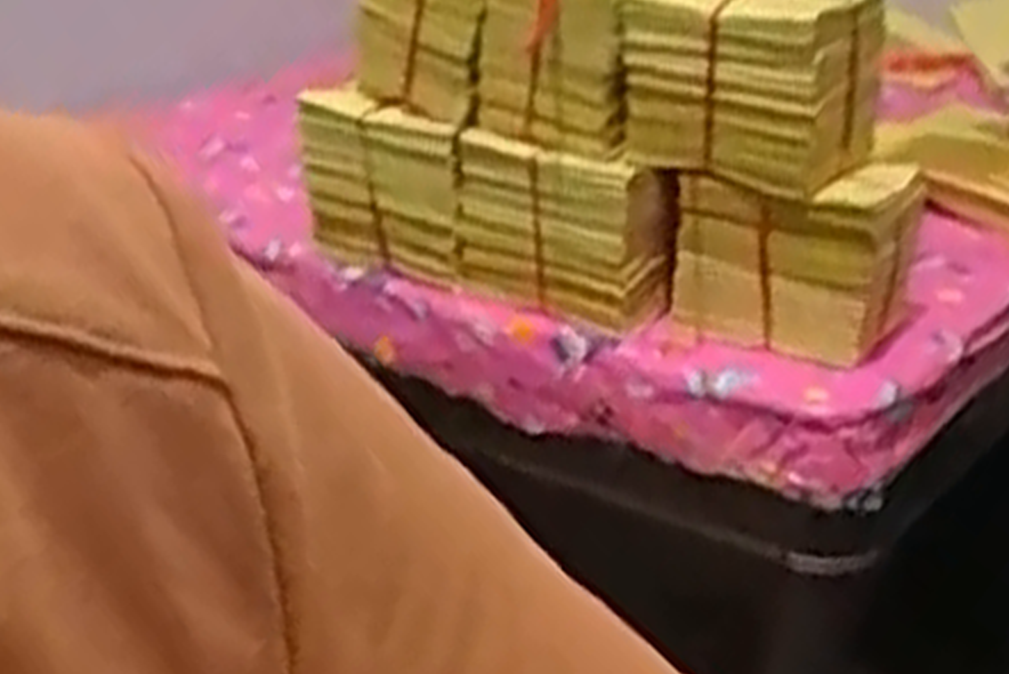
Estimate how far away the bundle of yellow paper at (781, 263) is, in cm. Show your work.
Endpoints: (673, 257), (912, 257)
Actual span ≈ 19.0 cm
Span in the image = 912 - 673 = 239 px
Focal length ≈ 1620 px
Depth = focal length * actual span / span in the image = 1620 * 19.0 / 239 = 128.8 cm
